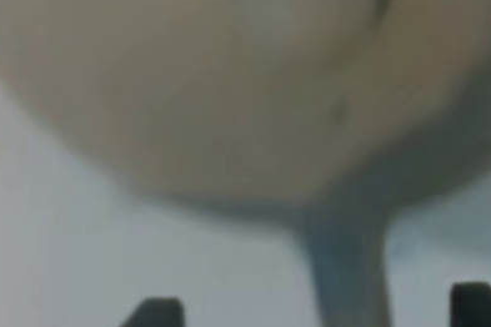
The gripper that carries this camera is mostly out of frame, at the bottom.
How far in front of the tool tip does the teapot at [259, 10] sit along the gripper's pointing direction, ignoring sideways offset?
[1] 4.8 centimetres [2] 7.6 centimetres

1

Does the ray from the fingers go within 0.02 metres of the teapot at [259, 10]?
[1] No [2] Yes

1

